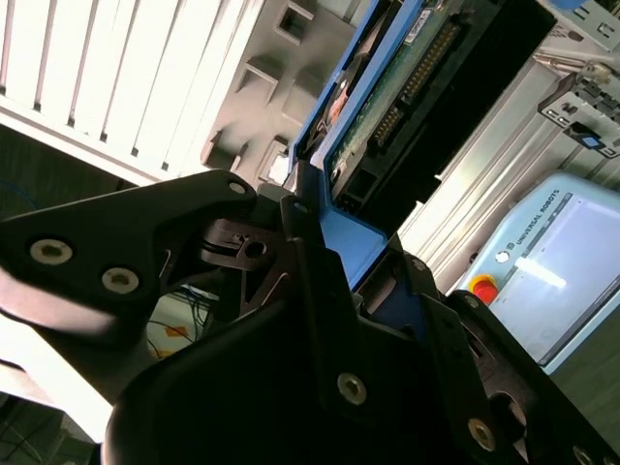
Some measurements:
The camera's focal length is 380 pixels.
For point column 137, row 96 and point column 463, row 86, which is farther from the camera?
Answer:
point column 137, row 96
camera to point column 259, row 172 distance pls
Answer:
roughly 0.469 metres
For the log: distance between point column 98, row 152 and point column 137, row 96?
Answer:
roughly 0.096 metres
From this vantage point, how far off is point column 139, row 238?
Answer:
roughly 0.078 metres
What is the Euclidean distance between point column 259, row 172 and point column 139, row 238?
Answer:
roughly 0.398 metres
How far is it from point column 149, row 391 over to point column 448, row 368?
Answer:
roughly 0.060 metres
